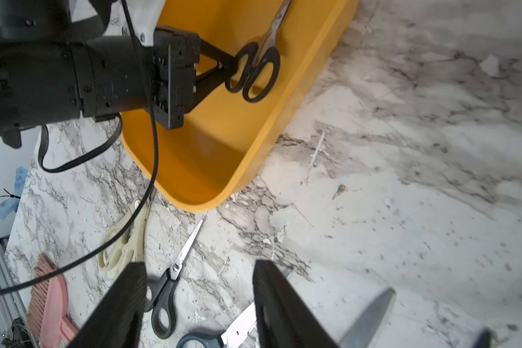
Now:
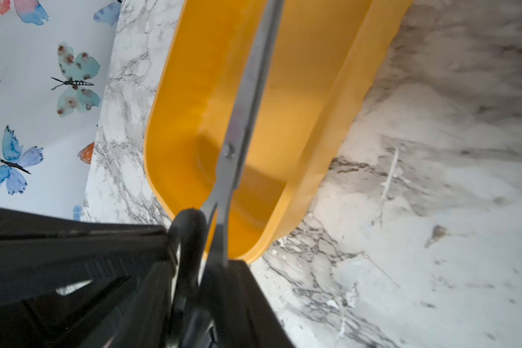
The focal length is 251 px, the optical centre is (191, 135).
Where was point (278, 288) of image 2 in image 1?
[227, 233]
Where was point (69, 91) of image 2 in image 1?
hidden
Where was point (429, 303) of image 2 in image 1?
[329, 235]
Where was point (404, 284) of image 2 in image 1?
[316, 224]
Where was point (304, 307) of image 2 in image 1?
[246, 245]
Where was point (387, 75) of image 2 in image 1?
[325, 76]
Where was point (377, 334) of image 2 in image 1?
[295, 258]
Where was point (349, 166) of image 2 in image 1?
[290, 141]
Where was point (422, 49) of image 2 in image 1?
[349, 61]
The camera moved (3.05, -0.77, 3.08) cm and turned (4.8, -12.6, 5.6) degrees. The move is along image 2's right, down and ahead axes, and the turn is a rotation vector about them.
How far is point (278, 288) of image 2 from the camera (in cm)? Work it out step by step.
Same point in image 1: (227, 233)
Lens distortion: small, but non-square pixels can throw off triangulation
Estimated depth ≈ 20.0 cm
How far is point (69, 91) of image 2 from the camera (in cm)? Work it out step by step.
Same point in image 1: hidden, so can't triangulate
Estimated depth ≈ 56.2 cm
